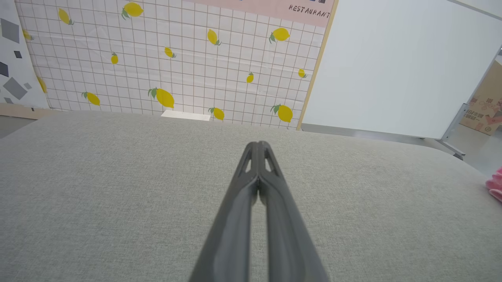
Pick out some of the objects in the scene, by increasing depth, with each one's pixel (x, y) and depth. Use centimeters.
- lemon print backdrop: [253, 63]; 83.8 cm
- white board: [168, 113]; 90.9 cm
- white board: [406, 67]; 101.5 cm

